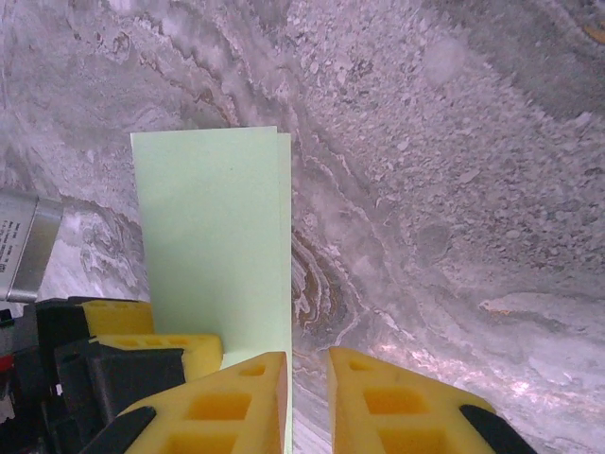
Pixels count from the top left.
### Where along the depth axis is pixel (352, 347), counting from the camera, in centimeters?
Approximately 14.9 cm.

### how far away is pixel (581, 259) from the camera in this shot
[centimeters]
Approximately 9.5 cm.

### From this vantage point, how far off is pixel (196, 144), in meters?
Approximately 0.178 m.

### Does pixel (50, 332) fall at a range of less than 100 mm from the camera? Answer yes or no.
No.

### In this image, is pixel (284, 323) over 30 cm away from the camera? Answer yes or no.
No.

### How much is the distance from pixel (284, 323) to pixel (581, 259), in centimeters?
Approximately 11.8 cm.

